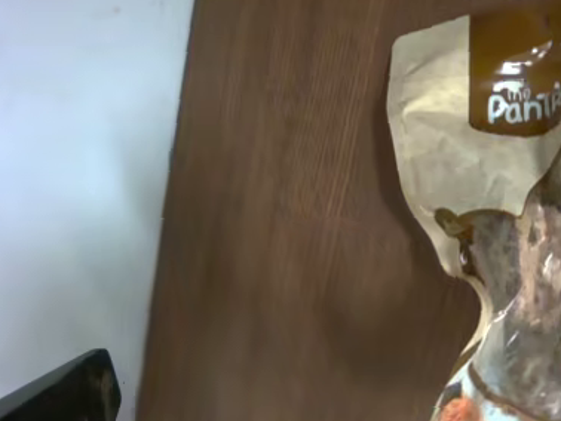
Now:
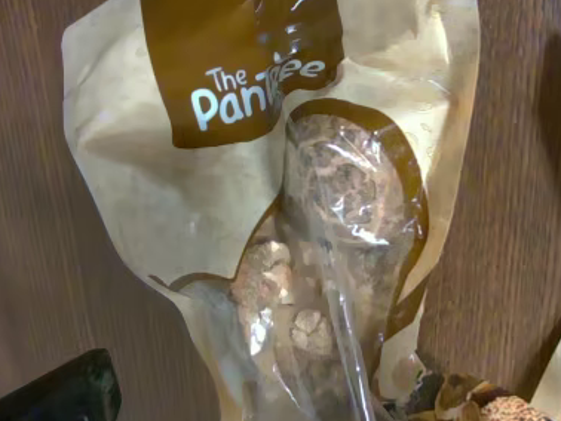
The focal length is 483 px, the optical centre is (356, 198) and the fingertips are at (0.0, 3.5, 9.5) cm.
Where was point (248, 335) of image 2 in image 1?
[520, 257]
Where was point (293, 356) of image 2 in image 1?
[535, 287]
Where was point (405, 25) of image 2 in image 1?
out of view
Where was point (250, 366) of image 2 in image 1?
[515, 277]
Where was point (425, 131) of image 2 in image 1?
out of view
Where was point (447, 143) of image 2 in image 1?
out of view
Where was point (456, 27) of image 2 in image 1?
out of view
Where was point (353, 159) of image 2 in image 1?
out of view
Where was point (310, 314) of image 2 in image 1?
[556, 259]
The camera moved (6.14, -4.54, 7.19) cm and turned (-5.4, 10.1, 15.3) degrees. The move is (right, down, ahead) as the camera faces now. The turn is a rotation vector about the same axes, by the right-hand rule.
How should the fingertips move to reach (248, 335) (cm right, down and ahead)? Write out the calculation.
In image 1: (520, 257)
Lens distortion: small
Without the rotation = (520, 257) rotated by (5.4, -10.1, -15.3) degrees = (433, 178)
Shift in x = 433 − 248 = 185 px
Pixels from centre = 433 − 356 = 77 px
Depth = (focal length × move right − pixels from centre × move ahead) ÷ shift = (483 × 6.14 − 77 × 7.19) ÷ 185 = (2965.62 − 553.63) ÷ 185 = 2411.99 ÷ 185 = 13.0 cm
Right of the camera = (x − centre x) × depth ÷ focal length = (248 − 356) × 13.0 ÷ 483 = -2.9 cm
Down from the camera = (y − centre y) × depth ÷ focal length = (335 − 198) × 13.0 ÷ 483 = 3.7 cm
Offset = (right, down, depth) − fingertips = (-2.9, 3.7, 13.0) − (0.0, 3.5, 9.5) = (-2.9, 0.2, 3.5) cm
Between the fingers? no
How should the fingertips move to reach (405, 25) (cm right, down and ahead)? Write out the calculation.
In image 1: out of view, so can't triangulate
Estimated depth ≈ 12.4 cm
Right of the camera = (x − centre x) × depth ÷ focal length = (405 − 356) × 12.4 ÷ 483 = 1.3 cm
Down from the camera = (y − centre y) × depth ÷ focal length = (25 − 198) × 12.4 ÷ 483 = -4.4 cm
Offset = (right, down, depth) − fingertips = (1.3, -4.4, 12.4) − (0.0, 3.5, 9.5) = (1.3, -7.9, 2.9) cm
Between the fingers? no
